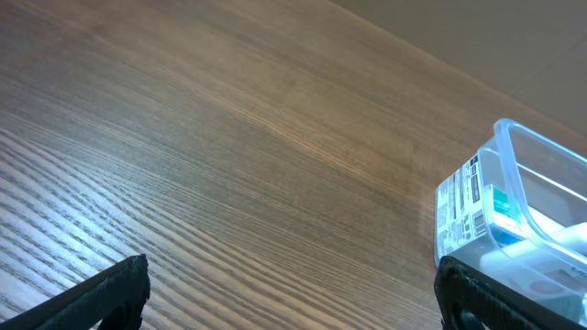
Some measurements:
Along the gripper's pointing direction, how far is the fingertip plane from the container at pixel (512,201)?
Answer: 9.9 cm forward.
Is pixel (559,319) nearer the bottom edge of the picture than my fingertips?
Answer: Yes.
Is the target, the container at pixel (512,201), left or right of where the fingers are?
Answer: Right.
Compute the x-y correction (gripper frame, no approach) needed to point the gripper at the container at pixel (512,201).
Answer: 14.9 cm right and 3.8 cm down.
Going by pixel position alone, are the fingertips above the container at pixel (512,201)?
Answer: No.
